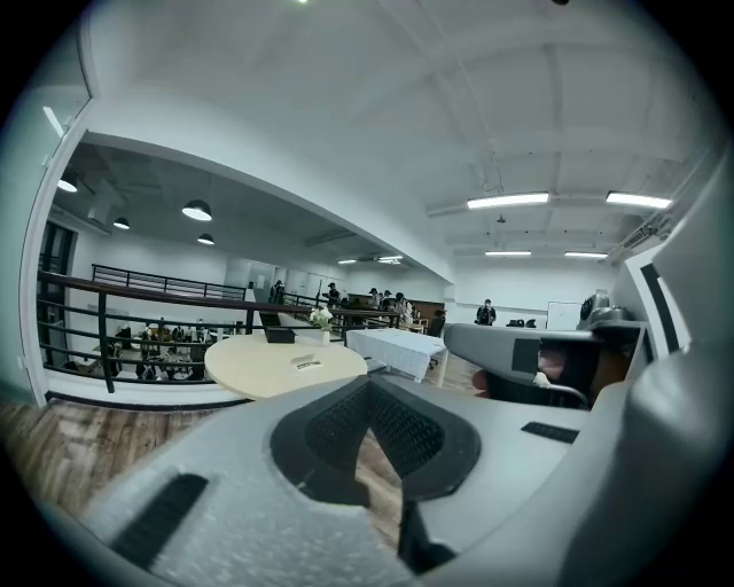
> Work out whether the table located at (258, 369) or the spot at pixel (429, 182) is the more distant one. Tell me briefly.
The farther one is the spot at pixel (429, 182).
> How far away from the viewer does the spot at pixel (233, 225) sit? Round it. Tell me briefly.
It's 4.7 metres away.
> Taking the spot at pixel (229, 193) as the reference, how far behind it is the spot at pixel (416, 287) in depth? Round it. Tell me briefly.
Roughly 3.1 metres farther from the camera.
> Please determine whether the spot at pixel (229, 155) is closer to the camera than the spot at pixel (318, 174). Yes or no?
yes
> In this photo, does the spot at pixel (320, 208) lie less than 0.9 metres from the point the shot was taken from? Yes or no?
no
